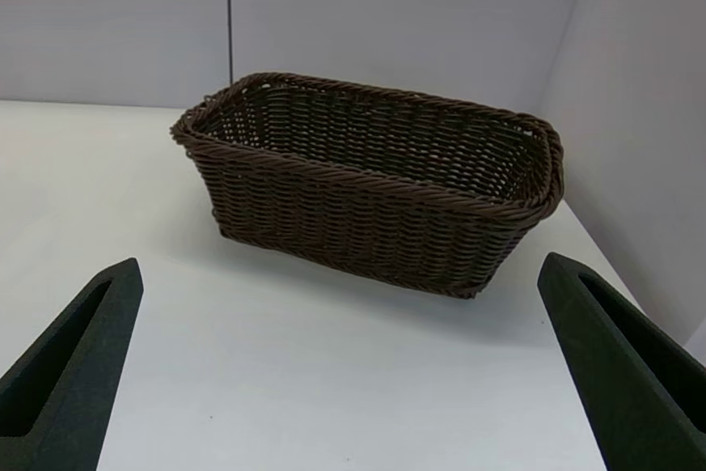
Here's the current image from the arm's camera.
Operator: I'm about to grab the dark brown basket at (374, 179). How wide is it in cm? No need to be exact.
Robot: 26 cm
